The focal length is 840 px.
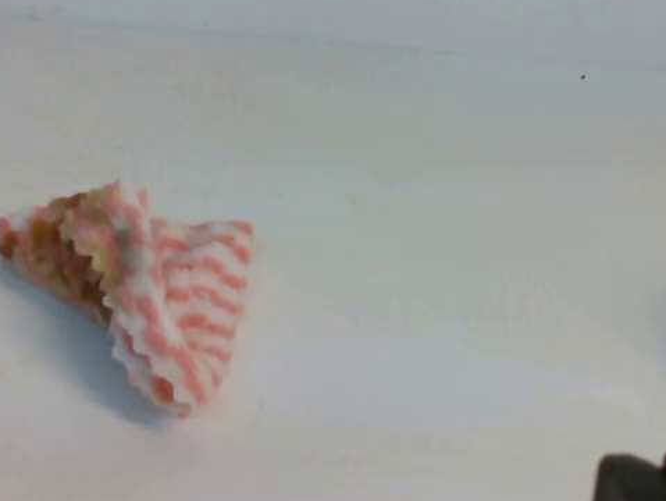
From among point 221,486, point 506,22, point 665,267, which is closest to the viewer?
point 221,486

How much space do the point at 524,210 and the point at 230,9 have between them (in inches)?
9.78

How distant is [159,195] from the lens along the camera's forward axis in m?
0.419

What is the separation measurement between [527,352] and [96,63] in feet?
1.042

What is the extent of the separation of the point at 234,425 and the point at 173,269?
7.0 centimetres

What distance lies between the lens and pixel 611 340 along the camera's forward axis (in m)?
0.370

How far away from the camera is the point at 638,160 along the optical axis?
0.503 meters

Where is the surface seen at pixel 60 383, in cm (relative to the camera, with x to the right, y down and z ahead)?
(-10.1, 4.9, 30.9)

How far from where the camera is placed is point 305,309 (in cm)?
36.2

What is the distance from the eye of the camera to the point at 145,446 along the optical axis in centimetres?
29.1

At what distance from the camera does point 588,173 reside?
1.591ft

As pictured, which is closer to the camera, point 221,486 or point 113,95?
point 221,486

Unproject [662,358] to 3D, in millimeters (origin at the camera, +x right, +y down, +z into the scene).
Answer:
(141, 46, 364)

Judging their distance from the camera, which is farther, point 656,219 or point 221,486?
point 656,219

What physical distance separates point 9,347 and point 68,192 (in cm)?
11.1

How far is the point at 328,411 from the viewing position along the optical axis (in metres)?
0.315

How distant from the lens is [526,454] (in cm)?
31.1

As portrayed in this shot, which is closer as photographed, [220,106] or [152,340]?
[152,340]

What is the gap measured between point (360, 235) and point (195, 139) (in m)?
0.117

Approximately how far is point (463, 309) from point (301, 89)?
0.206 meters

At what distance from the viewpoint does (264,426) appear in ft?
1.002

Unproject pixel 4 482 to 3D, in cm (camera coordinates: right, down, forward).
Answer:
(-10.7, 7.6, 27.2)

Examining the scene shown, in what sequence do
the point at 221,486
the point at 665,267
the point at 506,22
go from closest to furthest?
the point at 221,486 < the point at 665,267 < the point at 506,22
